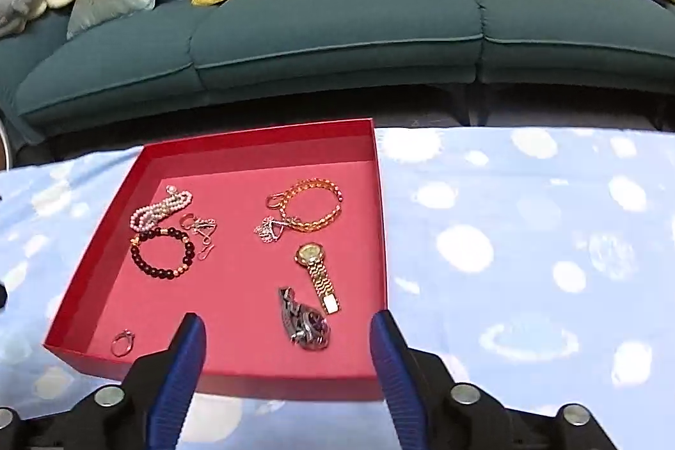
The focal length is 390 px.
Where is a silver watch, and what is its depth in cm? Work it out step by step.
Pixel: (304, 319)
Edge pixels: (283, 328), (318, 310)
Size in the image = sqrt((318 - 283)^2 + (328 - 310)^2) = 39 px
True size ≈ 2.7 cm
Distance = focal length * true size / size in the image = 390 * 2.7 / 39 = 27.0 cm
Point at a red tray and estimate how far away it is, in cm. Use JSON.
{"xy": [80, 286], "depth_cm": 29.0}
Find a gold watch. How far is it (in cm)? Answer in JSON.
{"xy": [318, 278], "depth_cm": 29.2}
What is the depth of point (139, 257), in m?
0.345
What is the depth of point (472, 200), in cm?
31.7
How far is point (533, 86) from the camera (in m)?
1.067
